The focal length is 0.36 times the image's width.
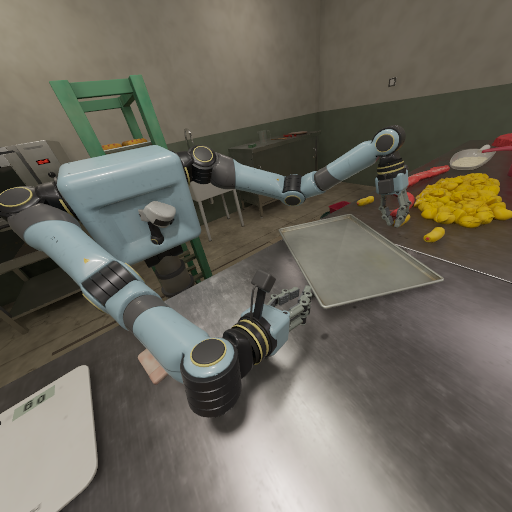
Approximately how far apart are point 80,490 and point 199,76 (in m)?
3.17

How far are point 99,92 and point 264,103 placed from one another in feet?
8.88

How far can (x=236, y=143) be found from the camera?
2898 millimetres

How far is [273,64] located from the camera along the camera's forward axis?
2774 mm

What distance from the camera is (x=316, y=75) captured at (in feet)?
10.53

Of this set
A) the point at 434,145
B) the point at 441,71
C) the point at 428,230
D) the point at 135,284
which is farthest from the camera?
the point at 434,145

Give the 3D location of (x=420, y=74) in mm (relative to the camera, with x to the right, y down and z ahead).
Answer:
(1864, -2057, 2341)

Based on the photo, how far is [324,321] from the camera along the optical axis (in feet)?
1.45

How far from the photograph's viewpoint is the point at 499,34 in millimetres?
1837

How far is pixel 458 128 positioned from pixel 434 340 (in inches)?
122.86

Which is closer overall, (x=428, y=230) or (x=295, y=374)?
(x=295, y=374)

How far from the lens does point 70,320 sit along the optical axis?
5.936 feet

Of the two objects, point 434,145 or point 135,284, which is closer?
point 135,284

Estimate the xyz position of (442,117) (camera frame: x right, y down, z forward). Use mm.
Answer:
(2117, -1572, 2345)

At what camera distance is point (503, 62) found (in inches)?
74.08

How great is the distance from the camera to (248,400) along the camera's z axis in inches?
13.42

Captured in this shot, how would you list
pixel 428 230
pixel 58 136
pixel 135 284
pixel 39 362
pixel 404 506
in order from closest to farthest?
1. pixel 404 506
2. pixel 135 284
3. pixel 428 230
4. pixel 39 362
5. pixel 58 136

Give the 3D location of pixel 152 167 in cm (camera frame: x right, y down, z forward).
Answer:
(-28.6, -24.5, 57.2)

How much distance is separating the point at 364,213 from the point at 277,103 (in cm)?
302.2

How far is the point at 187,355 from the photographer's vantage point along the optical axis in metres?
0.24

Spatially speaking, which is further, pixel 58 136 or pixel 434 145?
pixel 434 145

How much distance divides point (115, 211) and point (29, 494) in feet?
1.81

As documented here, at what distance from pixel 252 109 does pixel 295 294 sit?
3.21 meters
